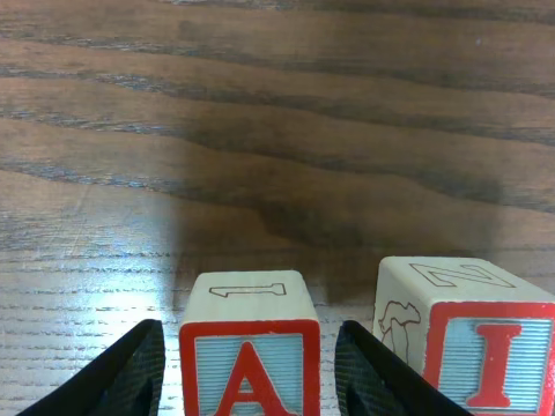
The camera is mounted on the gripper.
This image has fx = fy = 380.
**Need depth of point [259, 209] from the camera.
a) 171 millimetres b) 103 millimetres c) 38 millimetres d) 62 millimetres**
b) 103 millimetres

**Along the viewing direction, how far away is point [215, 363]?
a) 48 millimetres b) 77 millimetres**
b) 77 millimetres

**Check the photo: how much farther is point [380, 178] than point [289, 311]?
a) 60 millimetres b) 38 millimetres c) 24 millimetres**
c) 24 millimetres

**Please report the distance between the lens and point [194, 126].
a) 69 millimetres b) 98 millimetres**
b) 98 millimetres

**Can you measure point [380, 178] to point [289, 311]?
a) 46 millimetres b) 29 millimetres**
a) 46 millimetres

